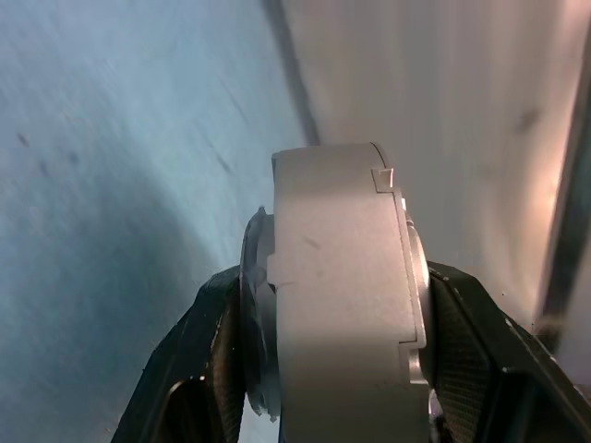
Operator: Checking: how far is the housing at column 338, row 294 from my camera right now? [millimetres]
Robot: Approximately 71 mm.
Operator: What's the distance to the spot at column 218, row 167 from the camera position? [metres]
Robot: Approximately 0.197 m.
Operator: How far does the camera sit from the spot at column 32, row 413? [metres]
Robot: Approximately 0.083 m.
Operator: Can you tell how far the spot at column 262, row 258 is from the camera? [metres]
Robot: Approximately 0.081 m.
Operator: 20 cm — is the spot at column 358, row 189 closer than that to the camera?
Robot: Yes.
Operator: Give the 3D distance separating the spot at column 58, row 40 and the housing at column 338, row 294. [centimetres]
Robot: Approximately 10.8 cm.
